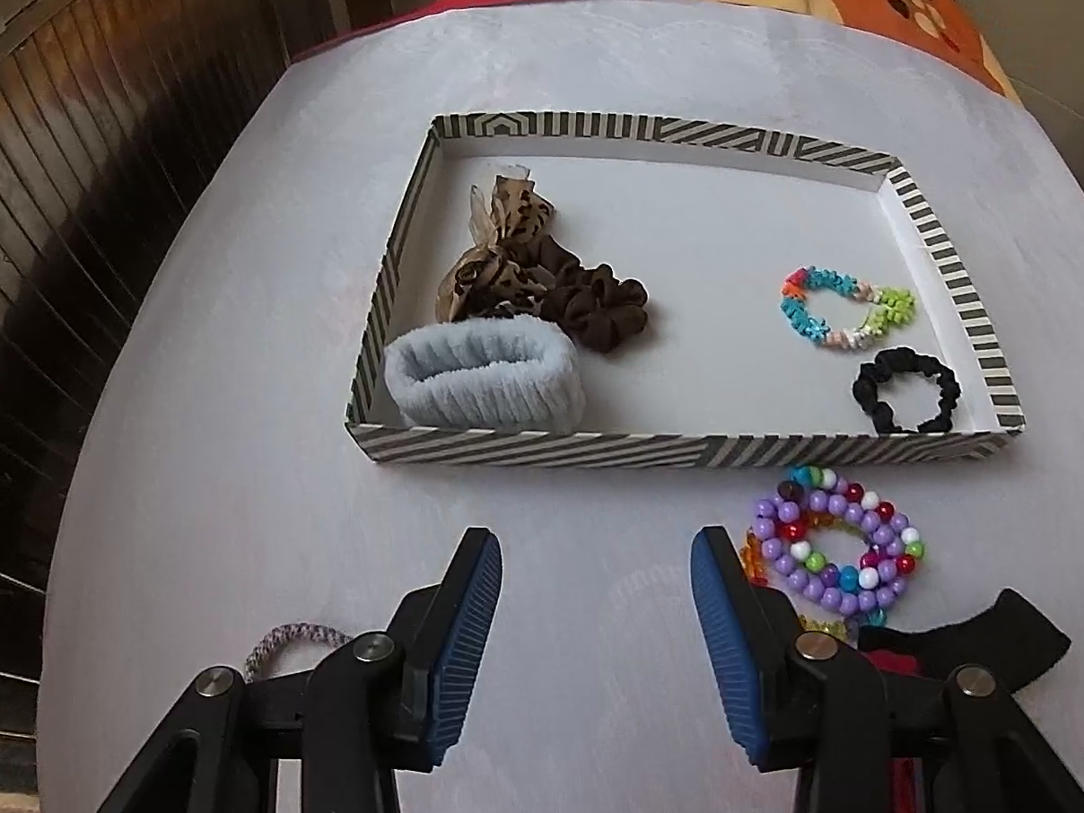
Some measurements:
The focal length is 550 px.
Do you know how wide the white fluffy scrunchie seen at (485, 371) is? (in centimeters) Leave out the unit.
4.4

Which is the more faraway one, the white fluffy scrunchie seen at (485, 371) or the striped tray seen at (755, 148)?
striped tray

